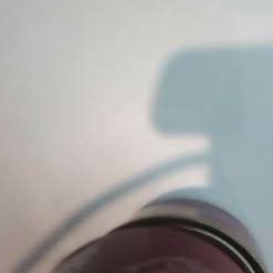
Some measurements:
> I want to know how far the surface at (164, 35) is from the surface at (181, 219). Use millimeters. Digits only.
58
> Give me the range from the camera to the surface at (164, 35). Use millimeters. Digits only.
158
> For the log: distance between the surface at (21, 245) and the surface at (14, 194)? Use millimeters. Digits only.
17
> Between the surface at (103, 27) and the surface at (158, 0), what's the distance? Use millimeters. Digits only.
19
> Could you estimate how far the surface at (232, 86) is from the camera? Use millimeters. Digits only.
154
